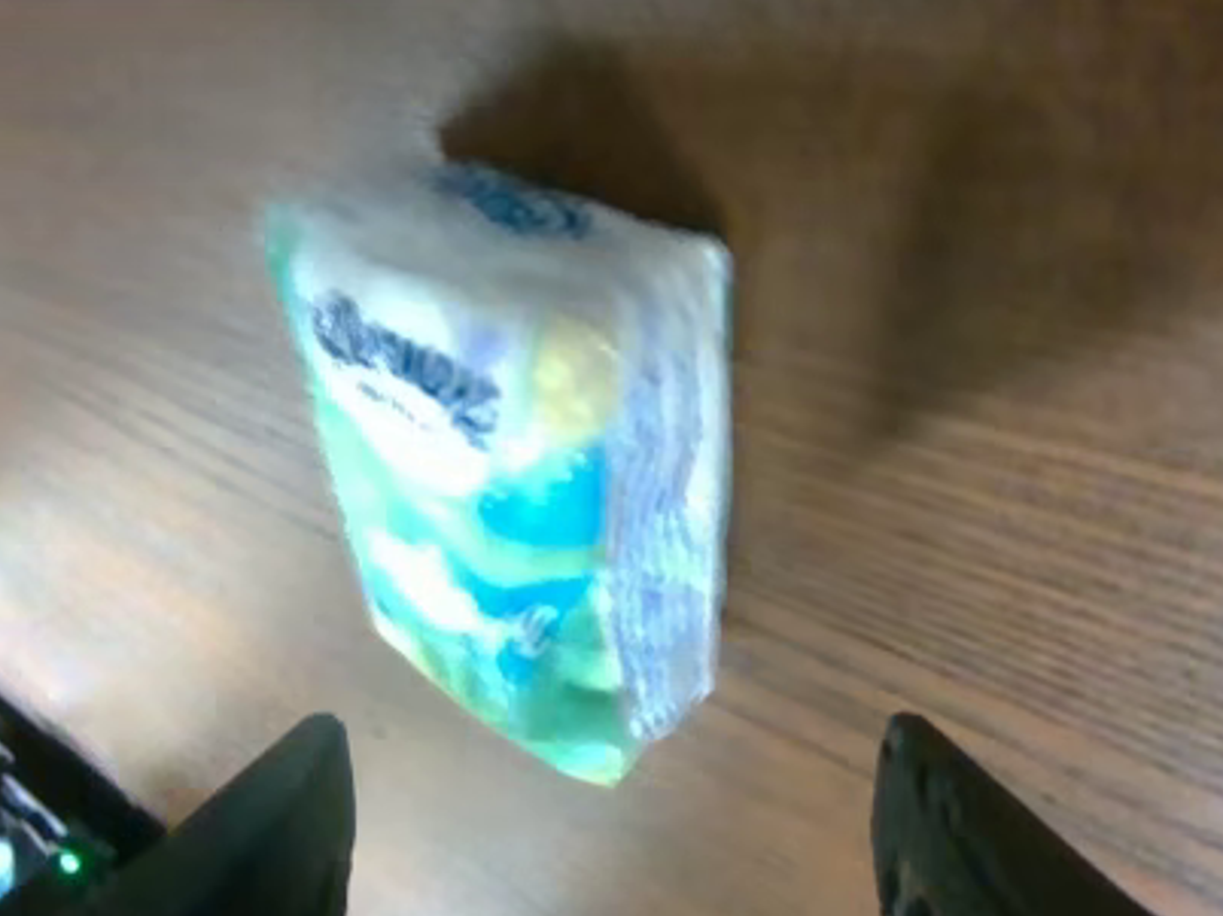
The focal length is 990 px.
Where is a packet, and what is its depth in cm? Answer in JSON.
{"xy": [506, 318], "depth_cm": 8.7}
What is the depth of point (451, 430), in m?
0.092
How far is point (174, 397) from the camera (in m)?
0.222
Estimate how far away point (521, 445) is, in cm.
8.9
